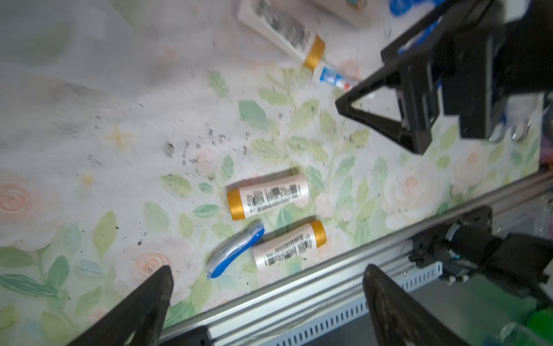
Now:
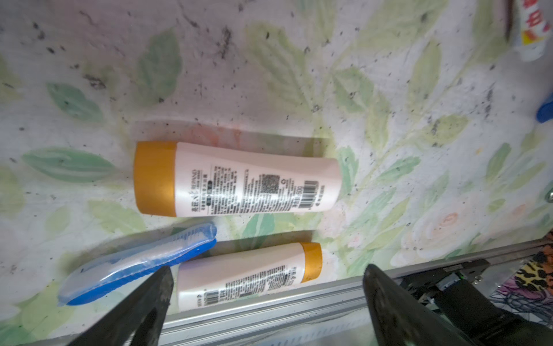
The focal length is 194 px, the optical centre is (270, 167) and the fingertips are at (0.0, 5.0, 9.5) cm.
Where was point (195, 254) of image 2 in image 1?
[257, 238]
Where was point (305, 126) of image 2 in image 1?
[284, 164]
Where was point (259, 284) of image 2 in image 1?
[292, 248]
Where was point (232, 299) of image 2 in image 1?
[281, 260]
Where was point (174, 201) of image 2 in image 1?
[243, 210]
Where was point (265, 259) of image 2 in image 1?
[291, 234]
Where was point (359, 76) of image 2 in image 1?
[297, 138]
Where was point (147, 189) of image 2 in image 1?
[233, 209]
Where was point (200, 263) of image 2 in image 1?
[260, 244]
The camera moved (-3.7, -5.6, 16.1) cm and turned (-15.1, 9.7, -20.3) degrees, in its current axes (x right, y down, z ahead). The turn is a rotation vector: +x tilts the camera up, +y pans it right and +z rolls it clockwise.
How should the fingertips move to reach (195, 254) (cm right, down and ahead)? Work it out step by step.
Same point in image 1: (257, 238)
Lens distortion: small
Corrected for the turn = (257, 238) rotated by (15.1, -9.7, 20.3) degrees = (211, 172)
Disparity in y = 172 - 254 = -82 px
Pixels from centre = 172 - 167 = 5 px
Depth = (focal length · move down - pixels from centre · move ahead) / disparity = (194 · (-5.6) - 5 · 16.1) / (-82) = (-1086.4 - 80.5) / (-82) = -1166.9 / (-82) = 14.2 cm
Right of the camera ≈ -5.5 cm
Down from the camera ≈ 6.0 cm
From the fingertips = (right, down, depth) - fingertips = (-5.5, 6.0, 14.2) - (0.0, 5.0, 9.5) = (-5.5, 1.0, 4.7) cm
Between the fingers? no
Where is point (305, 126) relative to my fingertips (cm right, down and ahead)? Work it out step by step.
Same point in image 1: (284, 164)
Lens distortion: small
Corrected for the turn = (284, 164) rotated by (15.1, -9.7, 20.3) degrees = (261, 112)
Disparity in x = 261 - 305 = -44 px
Pixels from centre = 261 - 270 = -9 px
Depth = (focal length · move right - pixels from centre · move ahead) / disparity = (194 · (-3.7) - (-9) · 16.1) / (-44) = (-717.8 - (-144.9)) / (-44) = -572.9 / (-44) = 13.0 cm
Right of the camera ≈ 2.4 cm
Down from the camera ≈ -2.6 cm
From the fingertips = (right, down, depth) - fingertips = (2.4, -2.6, 13.0) - (0.0, 5.0, 9.5) = (2.4, -7.6, 3.5) cm
Between the fingers? no
